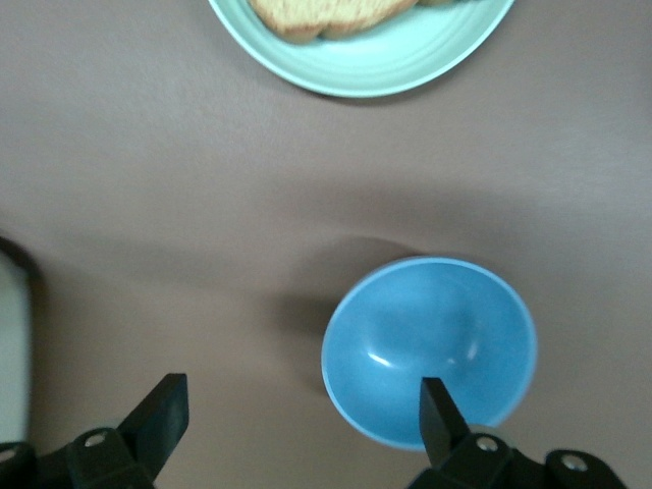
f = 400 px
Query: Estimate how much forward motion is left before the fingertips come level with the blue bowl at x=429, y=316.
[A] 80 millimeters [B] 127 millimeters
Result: [B] 127 millimeters
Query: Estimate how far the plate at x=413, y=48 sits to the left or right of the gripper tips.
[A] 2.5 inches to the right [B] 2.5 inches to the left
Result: [A] 2.5 inches to the right
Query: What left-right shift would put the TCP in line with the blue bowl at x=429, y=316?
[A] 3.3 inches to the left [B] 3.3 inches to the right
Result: [B] 3.3 inches to the right
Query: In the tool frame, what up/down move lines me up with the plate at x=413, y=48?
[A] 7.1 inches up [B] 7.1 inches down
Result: [A] 7.1 inches up
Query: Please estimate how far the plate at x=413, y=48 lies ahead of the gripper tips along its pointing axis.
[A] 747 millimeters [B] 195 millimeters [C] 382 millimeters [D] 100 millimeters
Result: [D] 100 millimeters
